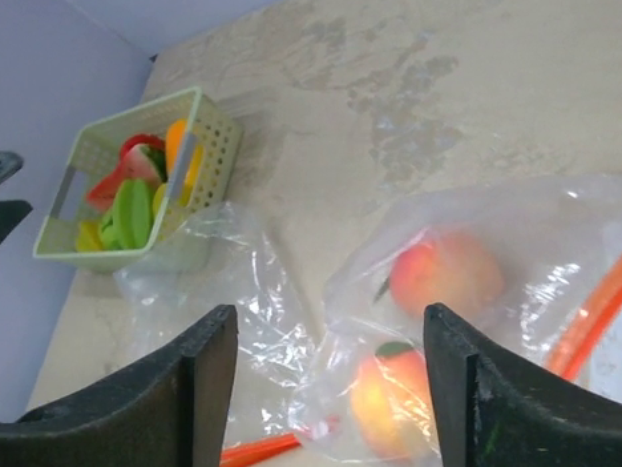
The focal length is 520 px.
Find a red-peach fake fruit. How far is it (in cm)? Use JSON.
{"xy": [388, 394], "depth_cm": 32.6}
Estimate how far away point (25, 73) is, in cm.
78.2
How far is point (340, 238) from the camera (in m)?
0.50
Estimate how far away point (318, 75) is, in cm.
60.9
